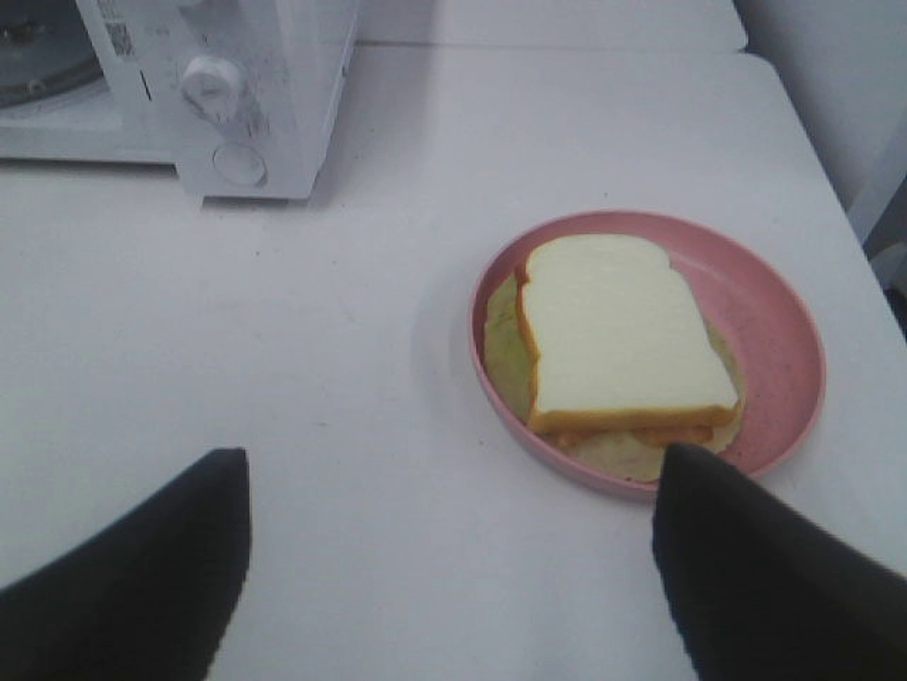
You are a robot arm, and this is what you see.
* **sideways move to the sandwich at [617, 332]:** Right 97 millimetres.
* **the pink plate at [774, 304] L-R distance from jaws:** Right 205 millimetres.
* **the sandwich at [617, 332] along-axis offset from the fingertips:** 261 millimetres.
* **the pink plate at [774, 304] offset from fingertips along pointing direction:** 307 millimetres.
